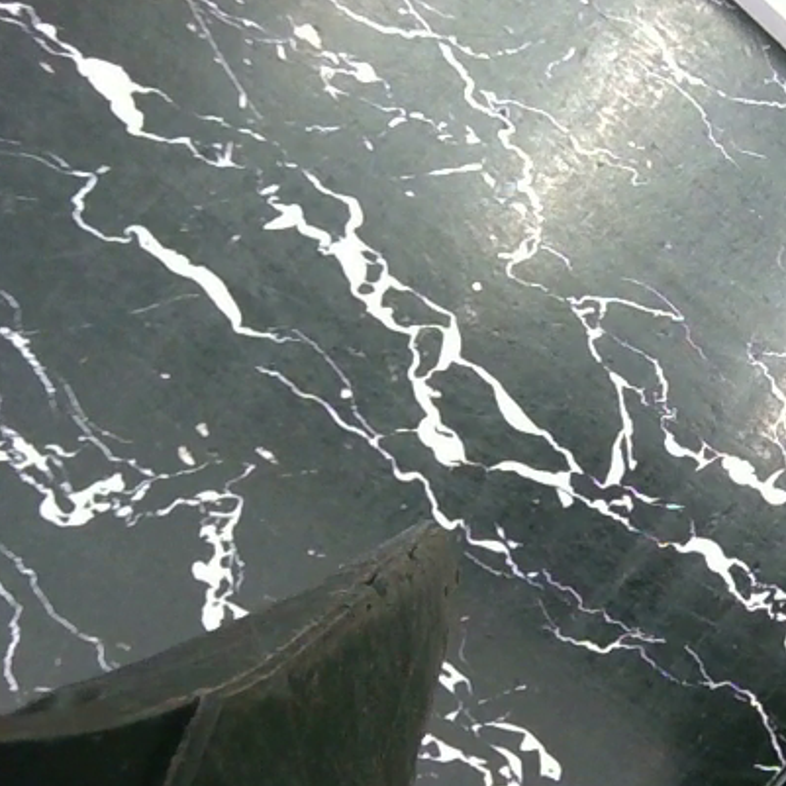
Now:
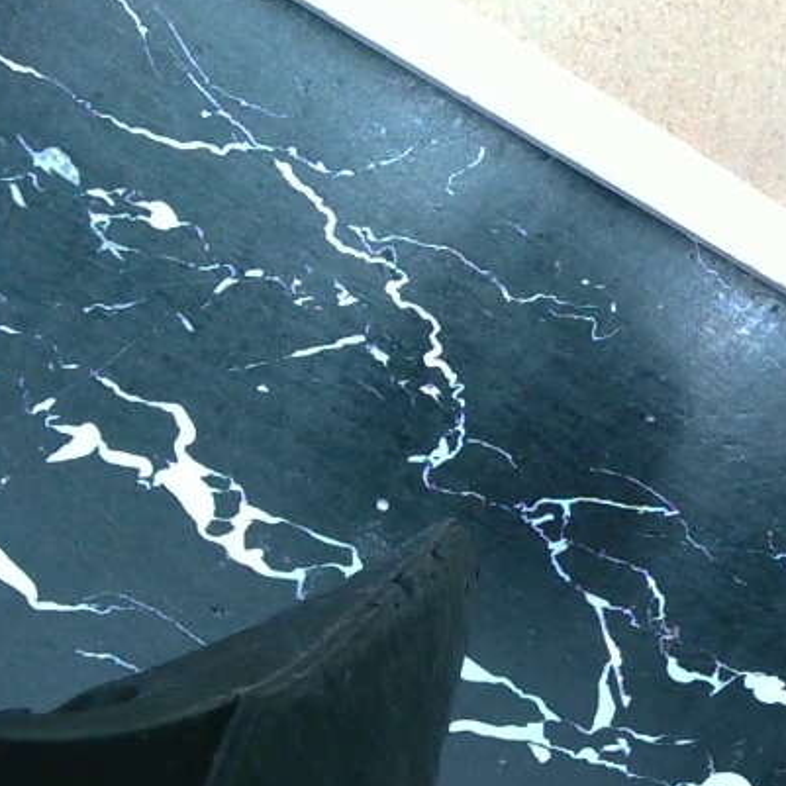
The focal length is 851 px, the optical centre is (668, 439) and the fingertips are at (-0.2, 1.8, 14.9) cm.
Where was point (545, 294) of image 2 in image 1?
[604, 149]
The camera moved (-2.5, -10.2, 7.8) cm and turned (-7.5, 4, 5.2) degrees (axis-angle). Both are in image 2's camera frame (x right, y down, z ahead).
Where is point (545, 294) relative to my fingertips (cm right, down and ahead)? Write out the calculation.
Same point in image 1: (604, 149)
Lens distortion: small
Without the rotation = (604, 149) rotated by (7.5, -4, -5.2) degrees = (505, 25)
Parallax in y = 25 - 294 = -269 px
Pixels from centre = 25 - 439 = -414 px
Depth = (focal length * move down - pixels from centre * move ahead) / parallax = (851 * (-10.2) - (-414) * 7.8) / (-269) = (-8680.2 - (-3229.2)) / (-269) = -5451 / (-269) = 20.3 cm
Right of the camera = (x - centre x) * depth / focal length = (545 - 668) * 20.3 / 851 = -2.9 cm
Down from the camera = (y - centre y) * depth / focal length = (294 - 439) * 20.3 / 851 = -3.5 cm
From the fingertips = (right, down, depth) - fingertips = (-2.9, -3.5, 20.3) - (-0.2, 1.8, 14.9) = (-2.7, -5.3, 5.4) cm
Between the fingers? no
